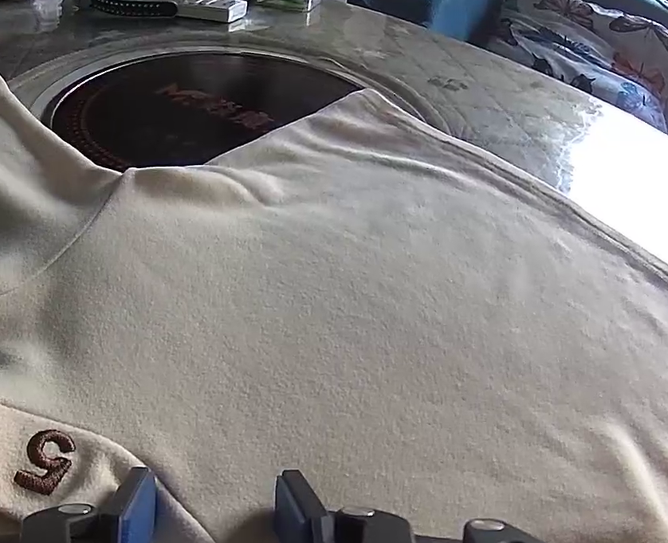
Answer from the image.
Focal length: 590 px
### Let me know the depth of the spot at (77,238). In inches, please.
8.9

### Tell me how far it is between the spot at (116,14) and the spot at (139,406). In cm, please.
48.4

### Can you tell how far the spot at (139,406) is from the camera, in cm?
17.7

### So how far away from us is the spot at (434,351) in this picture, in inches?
8.8

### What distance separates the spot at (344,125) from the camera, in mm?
366

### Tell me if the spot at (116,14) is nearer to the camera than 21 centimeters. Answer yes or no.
No

